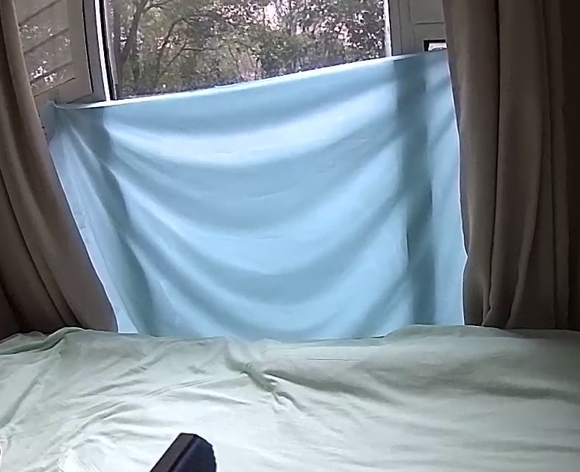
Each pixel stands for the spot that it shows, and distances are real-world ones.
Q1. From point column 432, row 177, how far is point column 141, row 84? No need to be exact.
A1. Around 3 feet

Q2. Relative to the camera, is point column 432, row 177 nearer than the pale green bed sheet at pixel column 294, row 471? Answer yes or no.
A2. No

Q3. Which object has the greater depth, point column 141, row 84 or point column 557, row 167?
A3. Point column 141, row 84

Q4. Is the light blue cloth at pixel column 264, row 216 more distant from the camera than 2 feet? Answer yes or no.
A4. Yes

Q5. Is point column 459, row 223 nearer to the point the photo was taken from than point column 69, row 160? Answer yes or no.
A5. Yes

